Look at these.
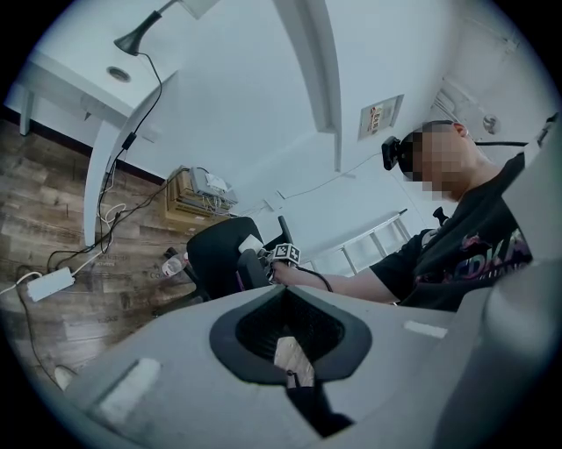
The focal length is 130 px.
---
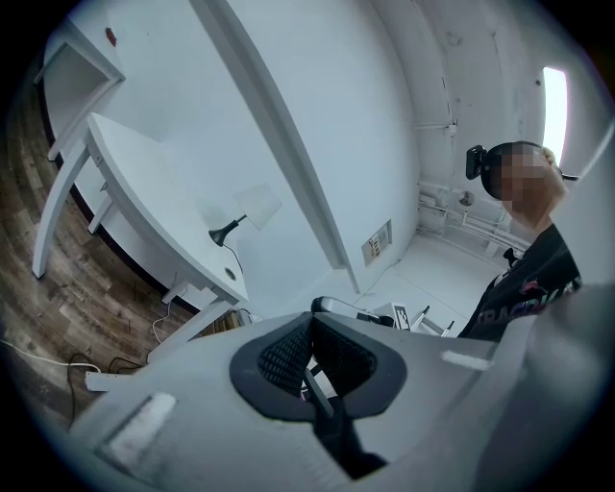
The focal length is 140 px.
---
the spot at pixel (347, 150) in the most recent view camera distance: 0.98m
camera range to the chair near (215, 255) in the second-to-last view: 0.45m
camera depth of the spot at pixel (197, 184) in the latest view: 0.71m
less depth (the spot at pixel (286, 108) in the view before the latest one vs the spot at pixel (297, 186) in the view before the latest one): The spot at pixel (286, 108) in the view before the latest one
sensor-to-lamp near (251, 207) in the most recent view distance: 0.59m
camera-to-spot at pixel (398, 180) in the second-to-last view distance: 1.38m
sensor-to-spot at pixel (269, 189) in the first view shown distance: 1.45m
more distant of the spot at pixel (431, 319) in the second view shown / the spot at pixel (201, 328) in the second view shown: The spot at pixel (431, 319) in the second view shown
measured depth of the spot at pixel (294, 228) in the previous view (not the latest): 1.66m
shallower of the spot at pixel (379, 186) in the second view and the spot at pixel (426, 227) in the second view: The spot at pixel (379, 186) in the second view
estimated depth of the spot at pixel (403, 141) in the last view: 1.27m
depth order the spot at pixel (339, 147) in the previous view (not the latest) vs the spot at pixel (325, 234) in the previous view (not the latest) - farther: The spot at pixel (325, 234) in the previous view (not the latest)
